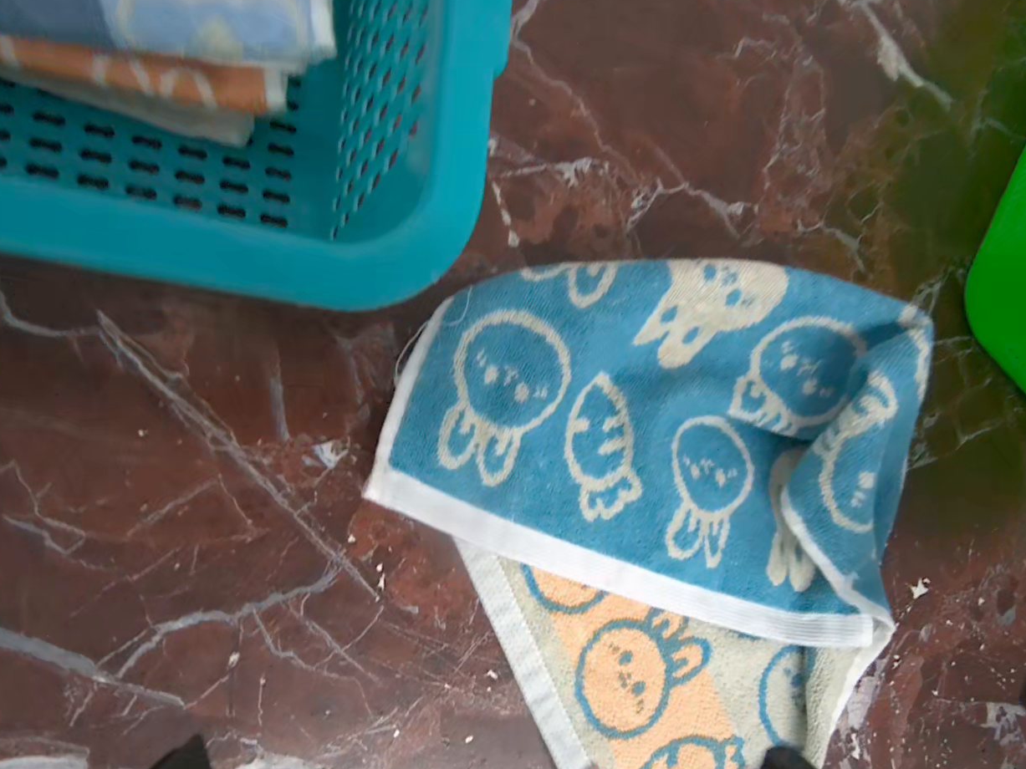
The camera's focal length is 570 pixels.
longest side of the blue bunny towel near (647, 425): 23.0 cm
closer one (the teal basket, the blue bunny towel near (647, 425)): The teal basket
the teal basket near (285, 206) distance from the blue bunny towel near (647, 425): 17.4 cm
